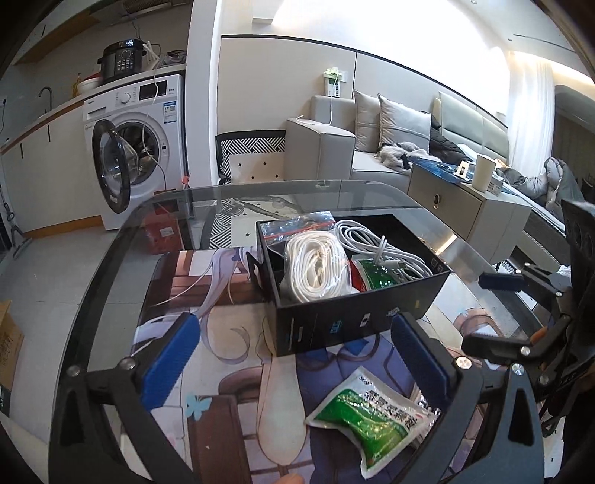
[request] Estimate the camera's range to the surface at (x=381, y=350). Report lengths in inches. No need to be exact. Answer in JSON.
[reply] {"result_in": 8}
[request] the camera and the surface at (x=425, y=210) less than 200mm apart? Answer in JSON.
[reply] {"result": false}
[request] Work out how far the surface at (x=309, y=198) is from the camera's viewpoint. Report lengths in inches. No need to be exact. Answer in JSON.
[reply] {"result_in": 22}
